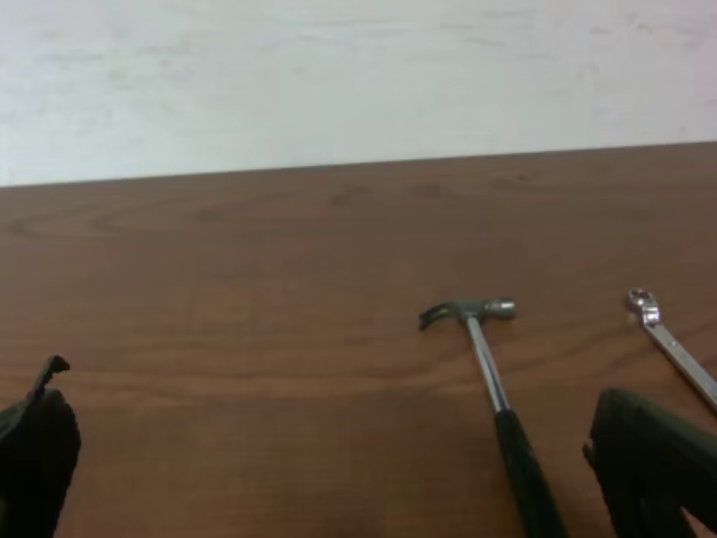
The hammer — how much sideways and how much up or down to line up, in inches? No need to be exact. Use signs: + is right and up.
(4, -6)

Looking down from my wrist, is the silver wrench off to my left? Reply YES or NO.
NO

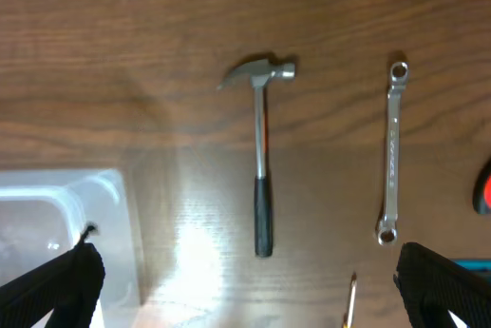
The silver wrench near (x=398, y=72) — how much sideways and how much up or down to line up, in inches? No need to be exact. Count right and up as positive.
(5, 1)

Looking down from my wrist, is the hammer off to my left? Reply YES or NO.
NO

